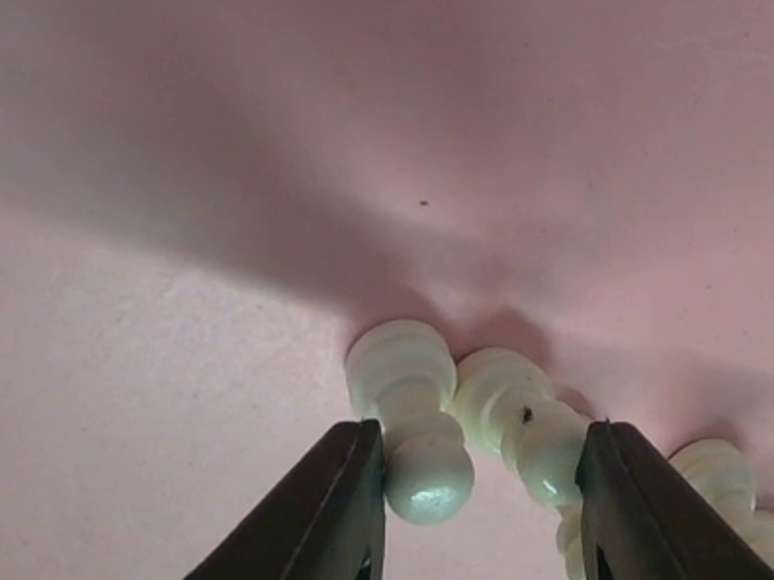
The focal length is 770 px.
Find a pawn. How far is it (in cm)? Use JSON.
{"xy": [401, 370], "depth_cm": 10.8}
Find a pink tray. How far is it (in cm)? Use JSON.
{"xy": [636, 53], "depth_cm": 10.3}
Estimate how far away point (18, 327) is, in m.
0.10
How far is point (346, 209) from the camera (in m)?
0.10
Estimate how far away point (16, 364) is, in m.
0.10
